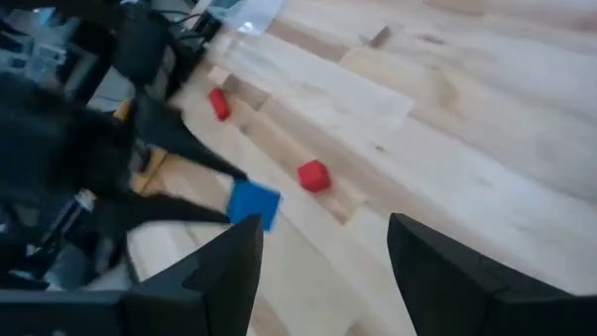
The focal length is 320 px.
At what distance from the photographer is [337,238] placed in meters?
0.39

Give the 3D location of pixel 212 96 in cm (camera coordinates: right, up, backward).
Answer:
(-16.6, 13.8, -62.5)

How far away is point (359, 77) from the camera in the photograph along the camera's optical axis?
460mm

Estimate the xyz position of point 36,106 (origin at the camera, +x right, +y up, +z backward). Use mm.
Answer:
(-136, 32, -165)

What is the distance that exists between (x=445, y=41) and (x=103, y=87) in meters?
1.04

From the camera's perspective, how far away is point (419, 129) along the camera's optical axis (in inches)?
15.01

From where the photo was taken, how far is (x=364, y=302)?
34.4 cm

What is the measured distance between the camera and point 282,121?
0.52 m

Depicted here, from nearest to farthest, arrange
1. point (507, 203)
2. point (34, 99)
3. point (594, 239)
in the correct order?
1. point (34, 99)
2. point (594, 239)
3. point (507, 203)

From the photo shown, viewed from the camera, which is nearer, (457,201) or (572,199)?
(572,199)

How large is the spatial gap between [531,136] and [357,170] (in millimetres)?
183

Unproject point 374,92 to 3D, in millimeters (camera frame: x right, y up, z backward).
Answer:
(102, 101, -437)

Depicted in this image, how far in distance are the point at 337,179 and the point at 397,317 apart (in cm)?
17.4

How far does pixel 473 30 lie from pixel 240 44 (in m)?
0.44

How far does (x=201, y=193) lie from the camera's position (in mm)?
559

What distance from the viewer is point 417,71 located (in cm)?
41.2

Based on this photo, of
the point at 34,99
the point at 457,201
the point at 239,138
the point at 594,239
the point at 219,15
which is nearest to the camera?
the point at 34,99

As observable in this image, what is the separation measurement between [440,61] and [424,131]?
0.10 m

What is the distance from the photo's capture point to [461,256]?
74mm

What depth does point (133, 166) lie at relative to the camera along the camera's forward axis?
22.9 cm

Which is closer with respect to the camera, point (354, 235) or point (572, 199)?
point (572, 199)

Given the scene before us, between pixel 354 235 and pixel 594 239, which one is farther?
pixel 354 235

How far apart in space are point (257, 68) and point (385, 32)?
0.24 metres
